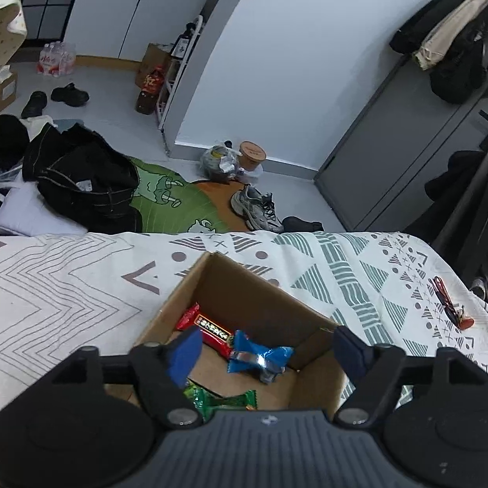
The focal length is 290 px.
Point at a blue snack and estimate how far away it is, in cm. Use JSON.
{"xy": [248, 354], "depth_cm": 28.2}
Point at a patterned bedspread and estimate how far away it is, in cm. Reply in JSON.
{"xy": [35, 300], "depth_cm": 22.1}
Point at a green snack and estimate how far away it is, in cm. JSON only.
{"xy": [207, 402], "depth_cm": 23.6}
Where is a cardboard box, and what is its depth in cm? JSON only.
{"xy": [231, 294], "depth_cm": 28.0}
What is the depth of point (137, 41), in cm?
156.1
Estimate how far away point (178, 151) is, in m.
1.252
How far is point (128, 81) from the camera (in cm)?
156.0
